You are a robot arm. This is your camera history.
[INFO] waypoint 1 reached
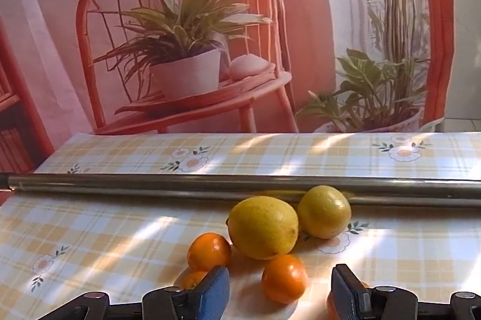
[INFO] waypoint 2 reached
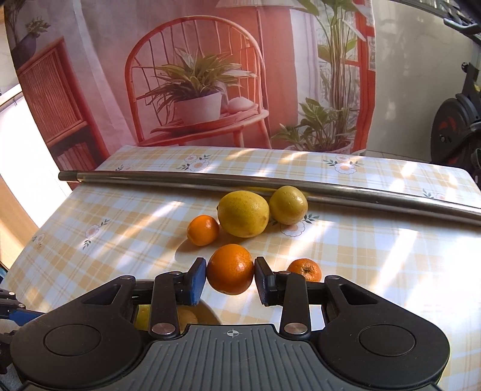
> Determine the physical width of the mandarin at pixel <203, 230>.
0.039 m.
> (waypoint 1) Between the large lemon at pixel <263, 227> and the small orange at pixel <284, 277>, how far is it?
0.047 m.
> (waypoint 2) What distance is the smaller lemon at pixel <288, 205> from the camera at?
0.255 m.
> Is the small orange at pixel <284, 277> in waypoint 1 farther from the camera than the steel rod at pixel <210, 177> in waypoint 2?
Nope.
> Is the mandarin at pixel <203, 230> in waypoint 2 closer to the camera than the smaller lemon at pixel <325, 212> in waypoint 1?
Yep.
